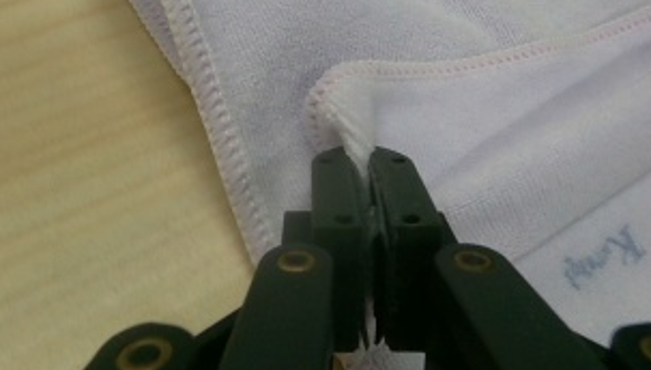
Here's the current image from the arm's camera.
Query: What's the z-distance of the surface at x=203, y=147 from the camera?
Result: 95 mm
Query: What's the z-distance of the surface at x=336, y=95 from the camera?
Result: 111 mm
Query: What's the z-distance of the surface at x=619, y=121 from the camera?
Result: 162 mm
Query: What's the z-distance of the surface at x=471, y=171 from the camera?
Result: 127 mm
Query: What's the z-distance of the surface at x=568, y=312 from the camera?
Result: 126 mm
